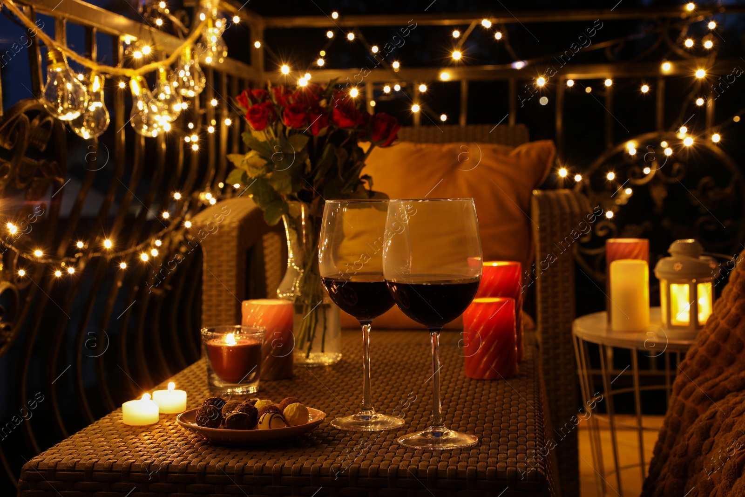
Which one is less deep in the scene, the bouquet of roses seen at (307, 146) or the spot at (166, 417)? Of the bouquet of roses seen at (307, 146) and the spot at (166, 417), the lower depth value goes to the spot at (166, 417).
What depth would a depth sensor at the camera report for the second wine glass seen at (356, 287) (m)? From the viewpoint of this photo, the second wine glass seen at (356, 287) is 1.15 meters away.
Distance from the second wine glass seen at (356, 287) to the yellow cushion seen at (469, 179) (m)? Measured point to point, the yellow cushion seen at (469, 179) and the second wine glass seen at (356, 287) are 0.77 meters apart.
